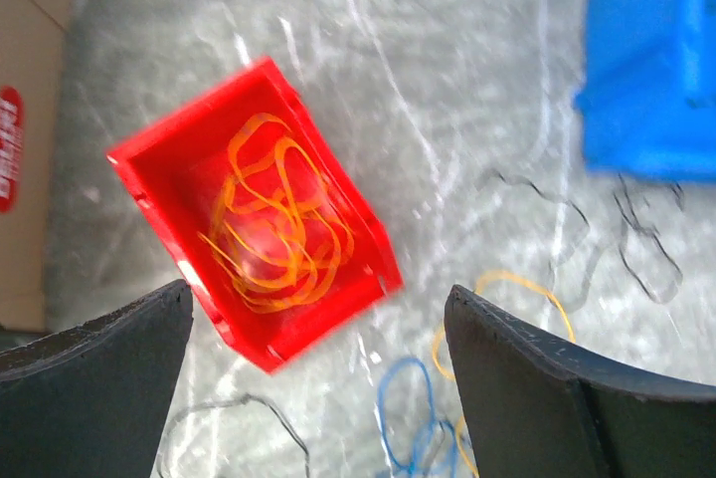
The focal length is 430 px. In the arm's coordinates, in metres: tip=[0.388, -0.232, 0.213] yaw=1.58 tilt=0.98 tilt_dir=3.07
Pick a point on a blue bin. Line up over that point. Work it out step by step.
Blue bin: pixel (666, 102)
Spot straight below the gripper: (301, 284)
Offset right in the image ≈ 0.225 m
Offset up in the image ≈ 0.118 m
Image right, in the arm's axes = (cos(yaw), sin(yaw)) = (cos(1.58), sin(1.58)) = (-0.009, 1.000)
Image up, in the arm's axes = (-sin(yaw), cos(yaw)) = (-1.000, -0.009)
Move = offset right * image right + offset up * image up = 0.225 * (-0.009, 1.000) + 0.118 * (-1.000, -0.009) = (-0.120, 0.224) m
Goal = tip + move = (0.388, -0.232) + (-0.120, 0.224) = (0.268, -0.008) m
Distance to move = sqrt((-0.120)^2 + 0.224^2) = 0.254 m
Lined up to begin with (within 0.02 m)? 0.254 >= 0.02, so no
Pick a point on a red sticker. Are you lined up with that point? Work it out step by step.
Red sticker: pixel (7, 133)
Spot straight below the gripper: (301, 284)
Offset right in the image ≈ -0.186 m
Offset up in the image ≈ 0.093 m
Image right, in the arm's axes = (cos(yaw), sin(yaw)) = (cos(1.58), sin(1.58)) = (-0.009, 1.000)
Image up, in the arm's axes = (-sin(yaw), cos(yaw)) = (-1.000, -0.009)
Move = offset right * image right + offset up * image up = -0.186 * (-0.009, 1.000) + 0.093 * (-1.000, -0.009) = (-0.091, -0.187) m
Goal = tip + move = (0.388, -0.232) + (-0.091, -0.187) = (0.297, -0.419) m
Distance to move = sqrt((-0.091)^2 + (-0.187)^2) = 0.208 m
Lined up (within 0.02 m)? 0.208 >= 0.02, so no
